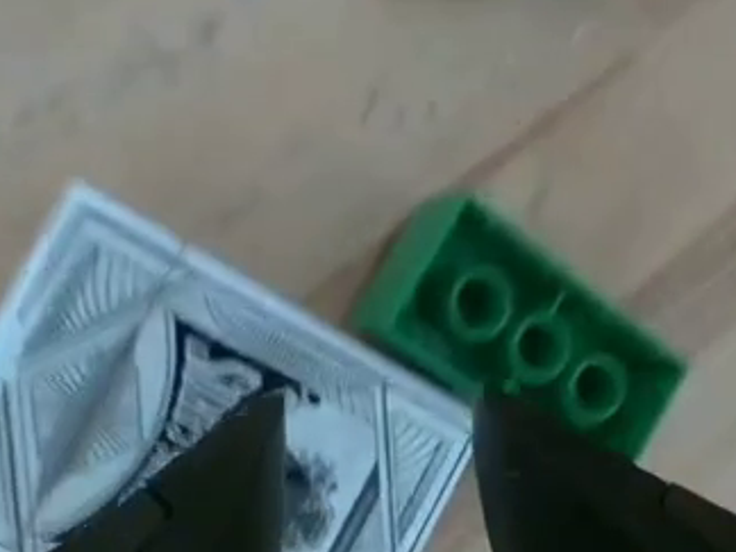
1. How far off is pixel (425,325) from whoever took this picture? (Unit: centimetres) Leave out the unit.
14.4
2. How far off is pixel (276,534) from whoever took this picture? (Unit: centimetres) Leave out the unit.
9.1
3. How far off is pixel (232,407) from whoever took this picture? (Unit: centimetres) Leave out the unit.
12.9
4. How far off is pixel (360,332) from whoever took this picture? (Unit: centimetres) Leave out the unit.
15.4
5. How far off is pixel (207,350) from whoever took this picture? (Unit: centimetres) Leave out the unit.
12.7
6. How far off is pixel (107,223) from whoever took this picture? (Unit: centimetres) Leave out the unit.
12.1
